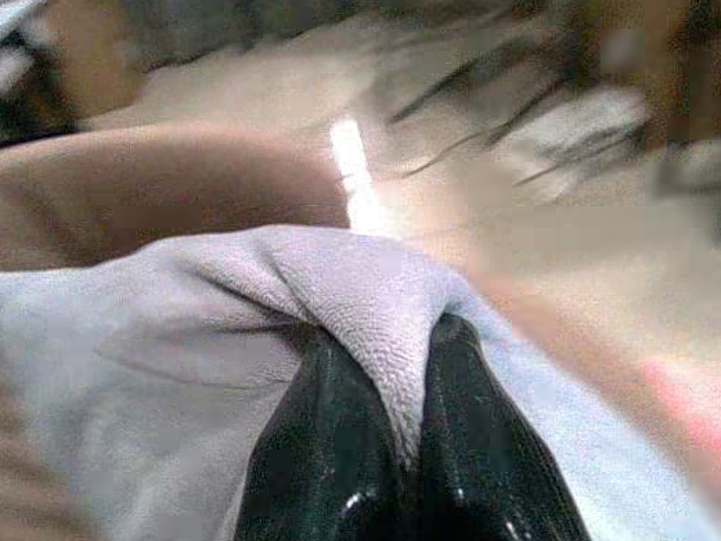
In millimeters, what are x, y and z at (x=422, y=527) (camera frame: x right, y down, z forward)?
(7, 29, 63)

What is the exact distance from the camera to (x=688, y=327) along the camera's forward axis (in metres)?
0.91

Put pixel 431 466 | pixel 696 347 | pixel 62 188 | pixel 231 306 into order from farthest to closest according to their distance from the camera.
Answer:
1. pixel 696 347
2. pixel 62 188
3. pixel 231 306
4. pixel 431 466

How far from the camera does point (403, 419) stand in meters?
0.07

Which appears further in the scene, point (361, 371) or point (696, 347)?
point (696, 347)

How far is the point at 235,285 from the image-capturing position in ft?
0.35

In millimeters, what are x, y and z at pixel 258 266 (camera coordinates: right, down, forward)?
(-19, -1, 104)

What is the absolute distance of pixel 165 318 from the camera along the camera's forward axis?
12.3cm

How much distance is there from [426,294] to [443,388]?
0.064ft

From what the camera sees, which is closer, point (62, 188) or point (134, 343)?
point (134, 343)

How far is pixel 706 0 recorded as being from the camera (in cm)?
92.9

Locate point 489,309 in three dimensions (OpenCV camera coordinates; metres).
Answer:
(0.025, 0.008, 0.111)

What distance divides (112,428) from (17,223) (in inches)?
15.82

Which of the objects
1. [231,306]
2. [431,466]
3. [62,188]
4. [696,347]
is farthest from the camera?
[696,347]

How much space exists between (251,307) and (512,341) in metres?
0.05

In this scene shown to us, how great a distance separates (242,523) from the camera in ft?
0.20

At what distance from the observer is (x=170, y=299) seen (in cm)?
12.2

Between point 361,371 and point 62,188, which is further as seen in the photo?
point 62,188

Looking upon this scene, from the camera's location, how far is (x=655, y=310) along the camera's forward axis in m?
0.94

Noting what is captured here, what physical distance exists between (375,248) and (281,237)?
0.067 ft

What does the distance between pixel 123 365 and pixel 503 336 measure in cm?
8.9

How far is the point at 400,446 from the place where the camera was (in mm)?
67

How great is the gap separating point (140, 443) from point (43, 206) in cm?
41.4
